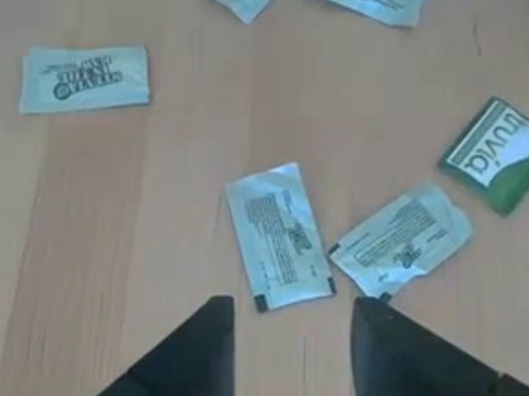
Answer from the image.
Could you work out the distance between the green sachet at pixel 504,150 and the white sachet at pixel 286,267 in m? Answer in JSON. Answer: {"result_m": 0.120}
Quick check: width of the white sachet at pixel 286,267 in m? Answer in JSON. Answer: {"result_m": 0.034}
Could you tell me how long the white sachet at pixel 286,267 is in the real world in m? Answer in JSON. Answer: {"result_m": 0.061}
